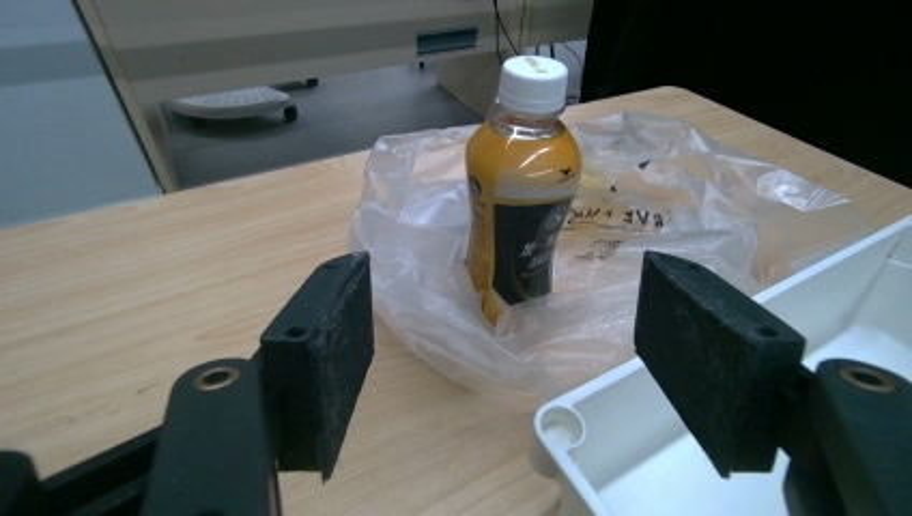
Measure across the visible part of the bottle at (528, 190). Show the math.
Real size ≈ 5.1 cm
Edge pixels: (470, 192), (576, 189)
Size in the image = √((576 − 470)² + (192 − 189)²) = 106 px
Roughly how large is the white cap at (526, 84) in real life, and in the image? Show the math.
Real size ≈ 2.9 cm
Edge pixels: (500, 84), (566, 84)
Size in the image = 566 − 500 = 66 px
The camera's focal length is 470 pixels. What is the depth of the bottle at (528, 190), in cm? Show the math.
Depth = focal length × real size / size in the image = 470 × 5.1 / 106 = 22.6 cm
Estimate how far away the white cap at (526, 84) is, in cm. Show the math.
Depth = focal length × real size / size in the image = 470 × 2.9 / 66 = 20.7 cm
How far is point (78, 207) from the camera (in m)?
1.231
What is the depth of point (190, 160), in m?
1.571
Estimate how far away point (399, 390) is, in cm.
26.9
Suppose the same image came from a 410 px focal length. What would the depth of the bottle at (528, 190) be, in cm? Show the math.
Depth = focal length × real size / size in the image = 410 × 5.1 / 106 = 19.7 cm
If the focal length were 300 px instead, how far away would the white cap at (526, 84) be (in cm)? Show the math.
Depth = focal length × real size / size in the image = 300 × 2.9 / 66 = 13.2 cm
